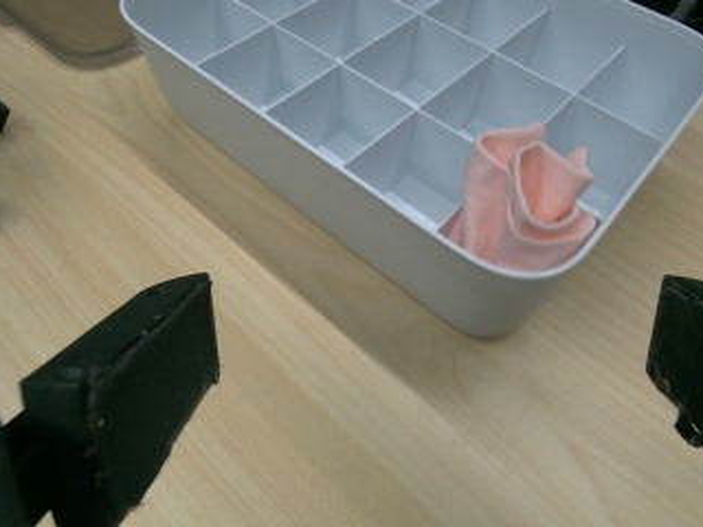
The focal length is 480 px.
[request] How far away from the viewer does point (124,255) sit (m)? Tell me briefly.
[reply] The distance from the camera to point (124,255) is 0.291 m.
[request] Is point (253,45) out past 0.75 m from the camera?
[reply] No
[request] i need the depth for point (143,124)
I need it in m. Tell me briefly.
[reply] The camera is separated from point (143,124) by 0.352 m.
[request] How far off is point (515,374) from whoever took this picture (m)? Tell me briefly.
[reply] Along the camera's viewing axis, point (515,374) is 0.247 m out.
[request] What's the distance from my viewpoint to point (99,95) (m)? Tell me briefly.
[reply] From the lens, point (99,95) is about 0.369 m away.
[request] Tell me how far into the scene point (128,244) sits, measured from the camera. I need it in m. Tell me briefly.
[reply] The z-distance from the camera to point (128,244) is 0.295 m.
